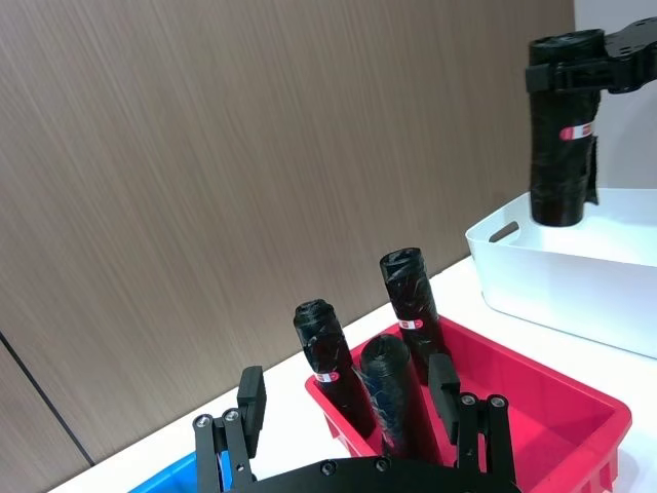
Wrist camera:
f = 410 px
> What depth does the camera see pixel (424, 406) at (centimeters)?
The distance between the lens and pixel (424, 406) is 31 centimeters.
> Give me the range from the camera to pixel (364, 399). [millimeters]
Measured from the camera, pixel (364, 399) is 426 millimeters away.
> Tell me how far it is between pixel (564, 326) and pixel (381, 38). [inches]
The distance separating pixel (564, 326) and pixel (381, 38) is roughly 18 inches.
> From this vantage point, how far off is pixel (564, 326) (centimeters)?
The camera sees pixel (564, 326) at a depth of 48 centimeters.
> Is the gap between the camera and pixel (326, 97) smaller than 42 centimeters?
No.
